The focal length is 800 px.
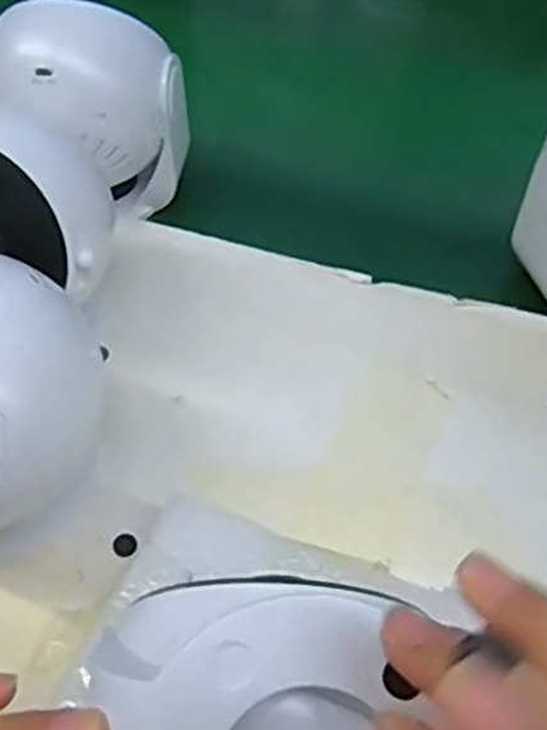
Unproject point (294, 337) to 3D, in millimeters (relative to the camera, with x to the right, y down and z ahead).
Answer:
(11, -14, 412)

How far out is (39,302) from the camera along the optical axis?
0.291 metres

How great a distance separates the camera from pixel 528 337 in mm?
408

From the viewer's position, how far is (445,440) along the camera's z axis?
380 mm

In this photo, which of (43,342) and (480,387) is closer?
(43,342)

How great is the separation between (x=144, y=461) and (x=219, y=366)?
0.063 meters

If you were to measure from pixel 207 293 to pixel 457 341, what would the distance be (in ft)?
0.431

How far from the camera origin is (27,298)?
29.1 centimetres

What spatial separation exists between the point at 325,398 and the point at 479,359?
0.080 meters

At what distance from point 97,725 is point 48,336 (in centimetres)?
14.3

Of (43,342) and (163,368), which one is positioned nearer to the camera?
(43,342)

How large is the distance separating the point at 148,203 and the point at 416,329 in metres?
0.175

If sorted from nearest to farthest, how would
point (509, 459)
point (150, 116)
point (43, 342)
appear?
point (43, 342)
point (509, 459)
point (150, 116)

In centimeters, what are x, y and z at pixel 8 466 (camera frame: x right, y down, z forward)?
(-9.1, 3.5, 27.1)

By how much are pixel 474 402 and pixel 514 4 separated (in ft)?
2.956

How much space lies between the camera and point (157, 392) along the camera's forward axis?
389mm

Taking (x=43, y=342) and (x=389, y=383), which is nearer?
(x=43, y=342)

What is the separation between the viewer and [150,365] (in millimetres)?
396

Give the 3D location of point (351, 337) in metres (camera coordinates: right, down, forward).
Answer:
(0.040, -0.014, 0.413)

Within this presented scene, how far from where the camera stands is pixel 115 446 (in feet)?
1.216

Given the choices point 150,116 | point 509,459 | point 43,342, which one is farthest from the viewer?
point 150,116

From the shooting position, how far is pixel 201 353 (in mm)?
403

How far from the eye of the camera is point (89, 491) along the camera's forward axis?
0.356 m
